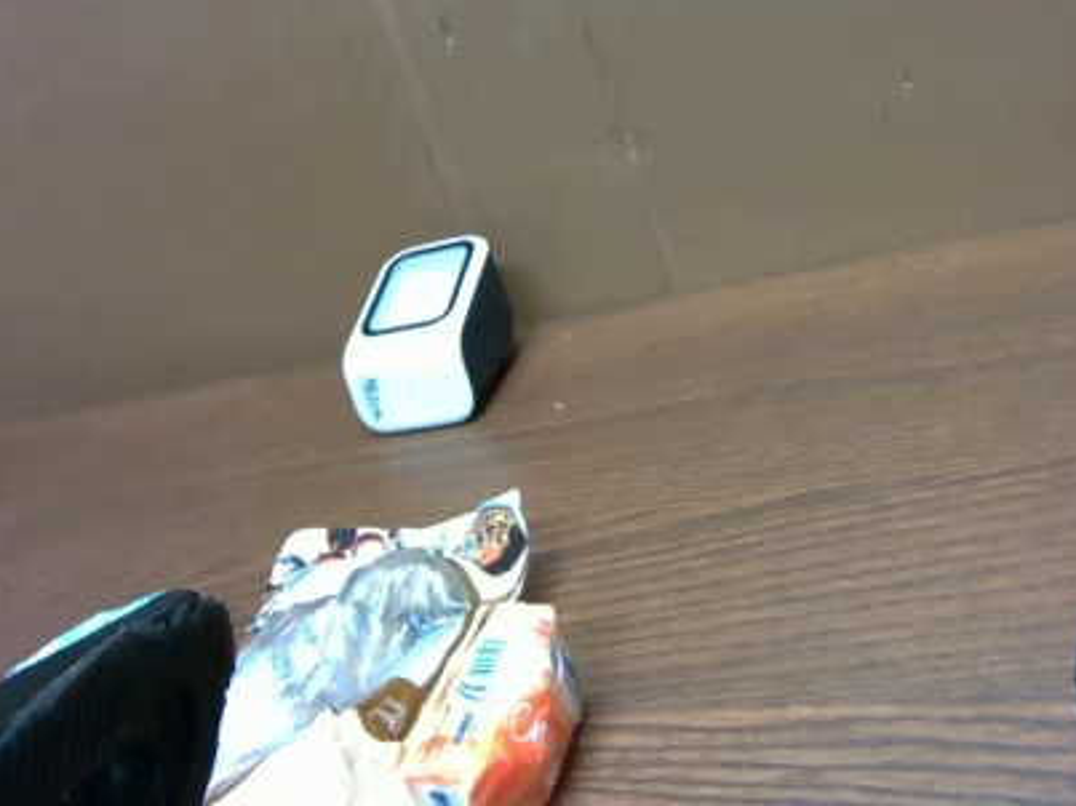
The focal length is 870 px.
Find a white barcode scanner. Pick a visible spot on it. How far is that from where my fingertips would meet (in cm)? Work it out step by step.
Where the fingertips would meet: pixel (668, 640), depth ≈ 9.5 cm
White barcode scanner: pixel (425, 361), depth ≈ 55.5 cm
Ahead = object depth − fingertip depth = 55.5 − 9.5 = 46.0 cm
Right of the fingertips ≈ -15.7 cm
Down from the fingertips ≈ -0.9 cm
Straight-line distance = √(ahead² + right² + down²) = √(46.0² + (-15.7)² + (-0.9)²) = 48.6 cm
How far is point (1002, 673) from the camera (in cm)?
29.2
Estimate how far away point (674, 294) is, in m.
0.666
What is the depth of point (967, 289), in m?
0.539
